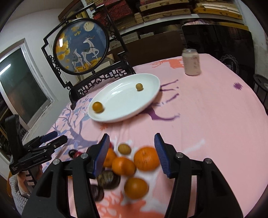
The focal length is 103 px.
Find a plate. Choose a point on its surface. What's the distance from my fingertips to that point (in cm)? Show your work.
Where the fingertips would meet: at (133, 138), depth ≈ 12.9 cm
Plate: at (147, 103), depth ≈ 23.9 cm
Forward = object depth - fingertip depth = 23.9 - 12.9 = 11.0 cm
Right of the fingertips ≈ 3.3 cm
Down from the fingertips ≈ -4.9 cm
Straight-line distance = √(forward² + right² + down²) = √(11.0² + 3.3² + (-4.9)²) = 12.5 cm
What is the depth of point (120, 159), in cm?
15.8
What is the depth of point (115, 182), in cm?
14.2
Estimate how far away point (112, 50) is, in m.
1.091
